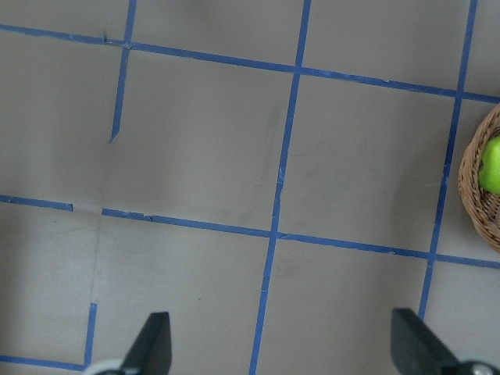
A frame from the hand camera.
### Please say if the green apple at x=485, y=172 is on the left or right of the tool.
right

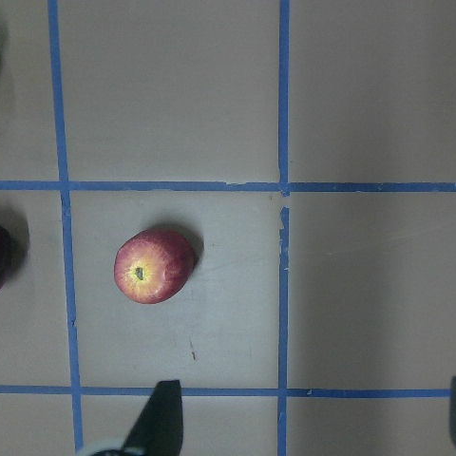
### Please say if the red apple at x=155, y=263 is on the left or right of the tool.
left

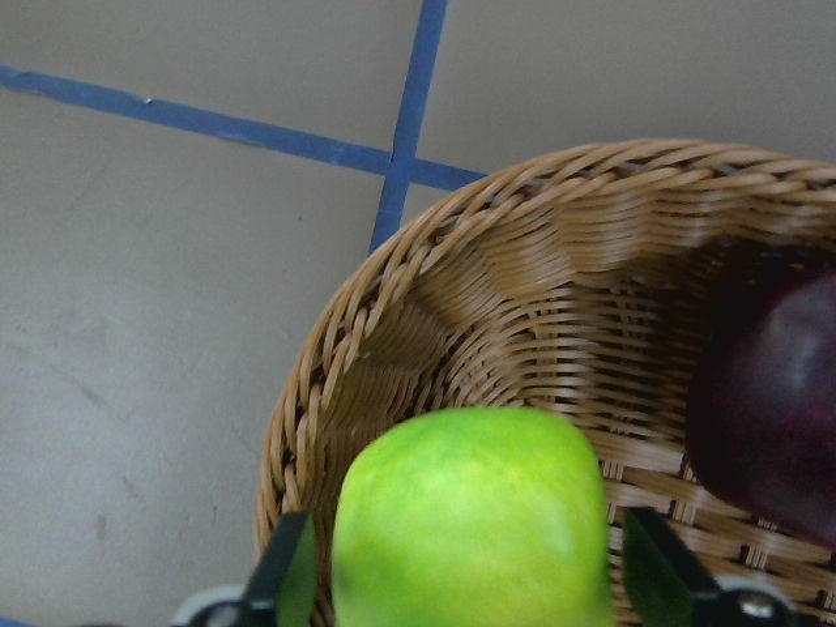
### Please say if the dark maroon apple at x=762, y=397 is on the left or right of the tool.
right

